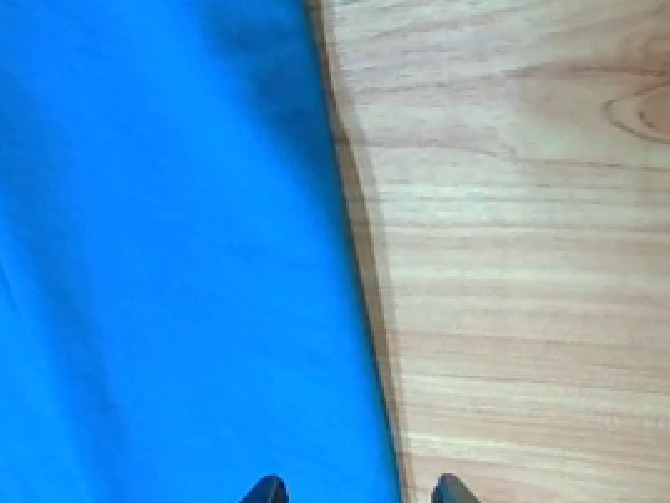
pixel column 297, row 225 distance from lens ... 20 centimetres
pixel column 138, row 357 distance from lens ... 25 centimetres
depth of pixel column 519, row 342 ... 20 centimetres
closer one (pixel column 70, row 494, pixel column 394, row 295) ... pixel column 394, row 295
